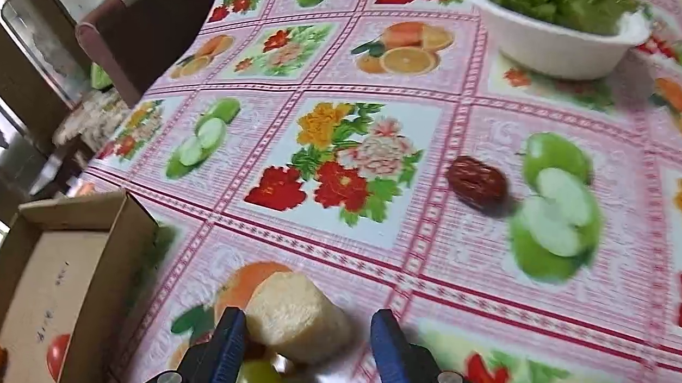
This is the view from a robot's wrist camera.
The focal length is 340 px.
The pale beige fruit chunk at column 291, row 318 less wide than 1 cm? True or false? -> False
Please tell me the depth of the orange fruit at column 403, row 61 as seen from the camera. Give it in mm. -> Roughly 221 mm from the viewpoint.
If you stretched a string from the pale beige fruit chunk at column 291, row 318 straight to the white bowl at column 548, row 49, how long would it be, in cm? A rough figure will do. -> The distance is about 20 cm.
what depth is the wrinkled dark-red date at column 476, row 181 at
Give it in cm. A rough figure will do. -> Roughly 13 cm.
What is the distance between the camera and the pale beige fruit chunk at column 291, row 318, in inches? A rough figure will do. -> The pale beige fruit chunk at column 291, row 318 sits about 5 in away.
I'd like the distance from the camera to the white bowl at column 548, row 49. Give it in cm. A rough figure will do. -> Around 14 cm.
